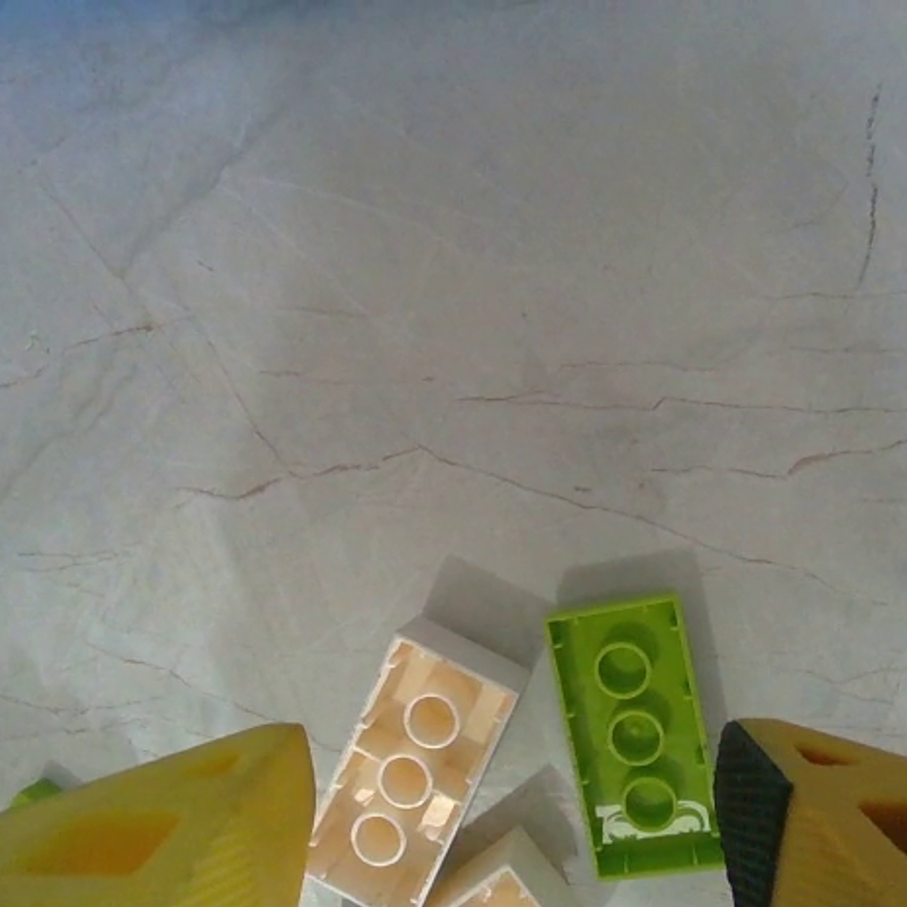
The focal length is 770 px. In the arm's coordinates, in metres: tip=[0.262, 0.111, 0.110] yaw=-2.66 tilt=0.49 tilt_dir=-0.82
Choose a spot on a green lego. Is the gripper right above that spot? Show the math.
Green lego: pixel (635, 731)
Where the gripper would land: (567, 627)
Gap right in the picture ≈ 0.015 m
Gap up in the picture ≈ -0.025 m
Picture right, in the arm's axes = (cos(yaw), sin(yaw)) = (cos(-2.66), sin(-2.66)) = (-0.886, -0.463)
Picture up, in the arm's axes = (-sin(yaw), cos(yaw)) = (0.463, -0.886)
Move = gap right * picture right + gap up * picture up = 0.015 * (-0.886, -0.463) + (-0.025) * (0.463, -0.886) = (-0.025, 0.015) m
Target = tip + move = (0.262, 0.111) + (-0.025, 0.015) = (0.237, 0.126) m
Distance to move = sqrt((-0.025)^2 + 0.015^2) = 0.029 m
Lined up (within 0.02 m)? 0.029 >= 0.02, so no
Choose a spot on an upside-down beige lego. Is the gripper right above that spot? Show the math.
Upside-down beige lego: pixel (411, 770)
Where the gripper would land: (567, 627)
Gap right in the picture ≈ -0.036 m
Gap up in the picture ≈ -0.033 m
Picture right, in the arm's axes = (cos(yaw), sin(yaw)) = (cos(-2.66), sin(-2.66)) = (-0.886, -0.463)
Picture up, in the arm's axes = (-sin(yaw), cos(yaw)) = (0.463, -0.886)
Move = gap right * picture right + gap up * picture up = -0.036 * (-0.886, -0.463) + (-0.033) * (0.463, -0.886) = (0.017, 0.046) m
Target = tip + move = (0.262, 0.111) + (0.017, 0.046) = (0.279, 0.157) m
Distance to move = sqrt(0.017^2 + 0.046^2) = 0.049 m
Lined up (within 0.02 m)? 0.049 >= 0.02, so no
